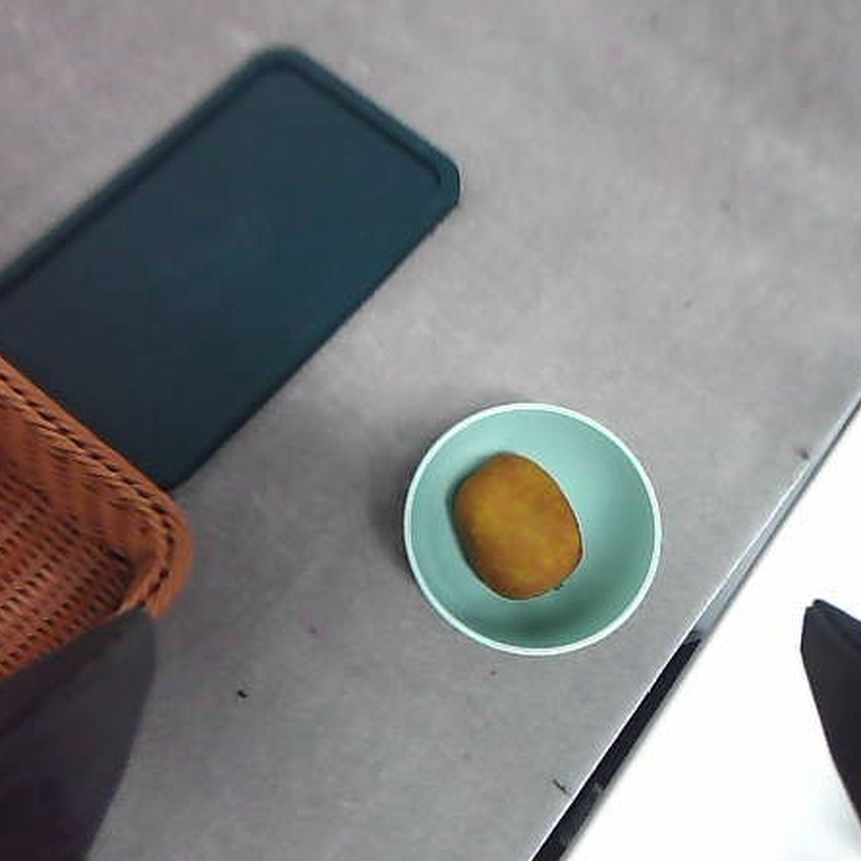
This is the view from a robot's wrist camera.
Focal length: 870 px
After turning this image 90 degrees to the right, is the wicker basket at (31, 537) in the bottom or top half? top
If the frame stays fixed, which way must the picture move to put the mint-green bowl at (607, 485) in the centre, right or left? left
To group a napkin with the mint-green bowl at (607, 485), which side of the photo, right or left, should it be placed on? right
